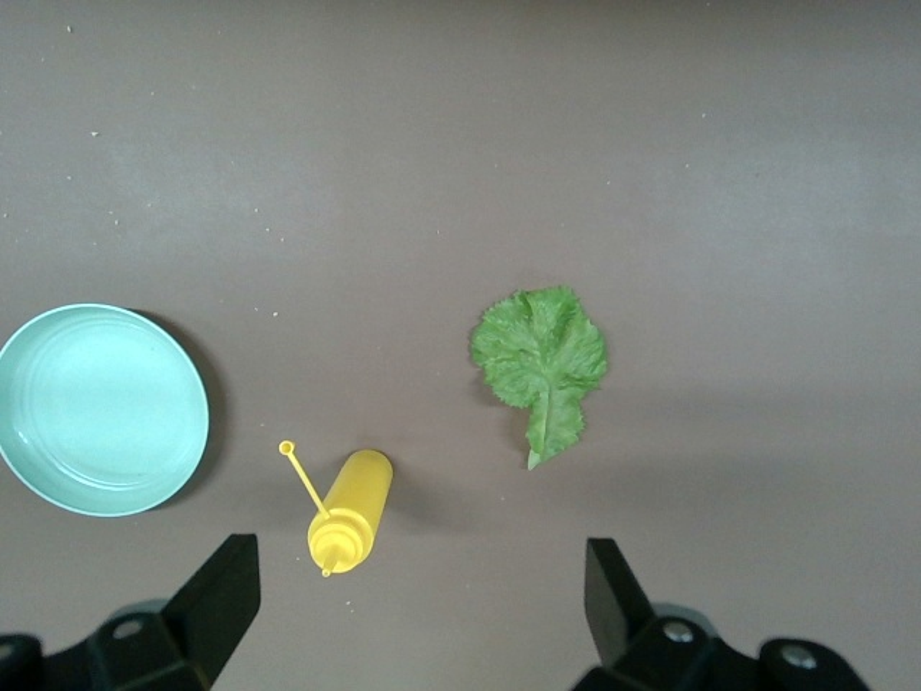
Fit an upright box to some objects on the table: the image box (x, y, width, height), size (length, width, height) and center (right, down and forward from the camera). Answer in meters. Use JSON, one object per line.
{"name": "yellow squeeze bottle", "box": [279, 441, 114, 136], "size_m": [0.093, 0.045, 0.157], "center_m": [-0.099, 0.105, 0.456]}
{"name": "green lettuce leaf", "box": [471, 286, 136, 183], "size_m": [0.148, 0.109, 0.018], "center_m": [0.081, 0.022, 0.515]}

